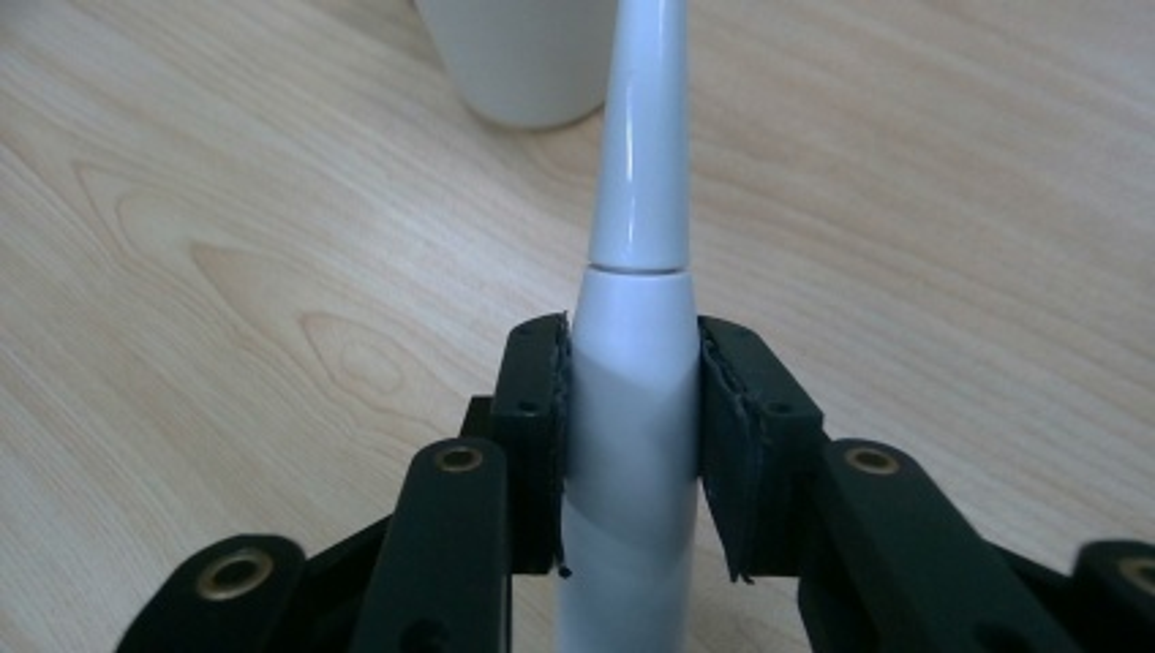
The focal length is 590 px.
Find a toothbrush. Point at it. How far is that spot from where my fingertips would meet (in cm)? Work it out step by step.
Where the fingertips would meet: pixel (623, 360), depth ≈ 11.2 cm
Toothbrush: pixel (630, 450), depth ≈ 8.9 cm
Ahead = object depth - fingertip depth = 8.9 - 11.2 = -2.3 cm
Right of the fingertips ≈ -0.1 cm
Down from the fingertips ≈ 1.2 cm
Distance = √(ahead² + right² + down²) = √((-2.3)² + (-0.1)² + 1.2²) = 2.6 cm
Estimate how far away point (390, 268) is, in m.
0.20
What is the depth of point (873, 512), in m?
0.06
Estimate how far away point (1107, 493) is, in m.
0.16
